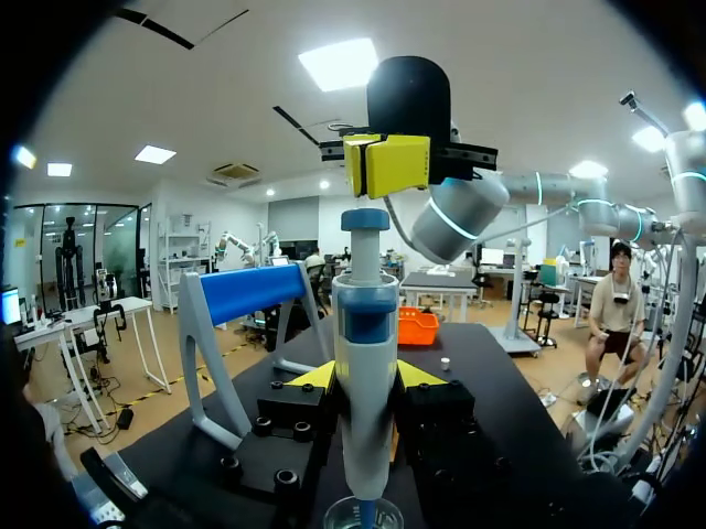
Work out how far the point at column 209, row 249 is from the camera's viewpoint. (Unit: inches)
Approximately 164.3 in.
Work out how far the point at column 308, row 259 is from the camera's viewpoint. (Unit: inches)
Approximately 191.2 in.
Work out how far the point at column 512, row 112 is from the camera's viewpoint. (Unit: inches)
Approximately 67.3 in.
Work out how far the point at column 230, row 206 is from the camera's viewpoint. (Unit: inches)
Approximately 191.2 in.
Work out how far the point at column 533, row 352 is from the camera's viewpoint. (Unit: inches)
Approximately 78.3 in.
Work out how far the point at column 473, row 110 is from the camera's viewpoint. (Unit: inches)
Approximately 74.4 in.
